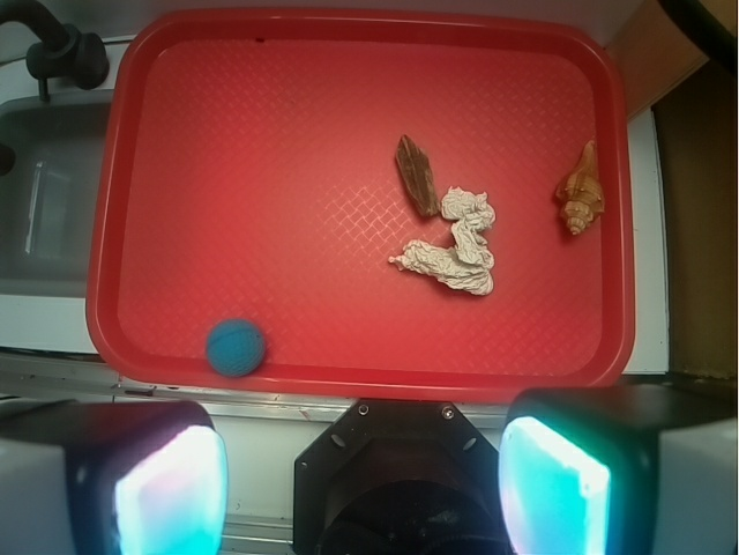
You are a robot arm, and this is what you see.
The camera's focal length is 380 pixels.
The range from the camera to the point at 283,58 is 12.4 in.
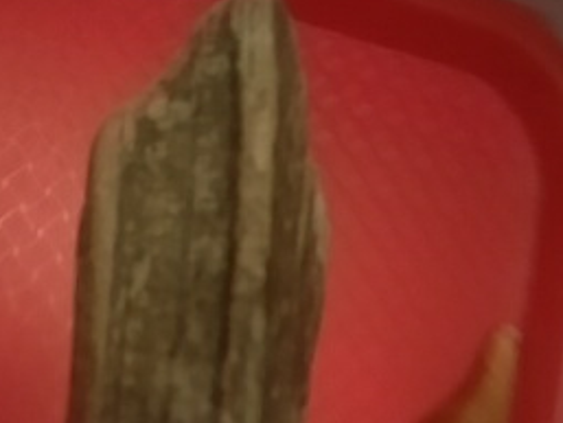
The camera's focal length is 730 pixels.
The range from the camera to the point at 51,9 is 7.9 in.
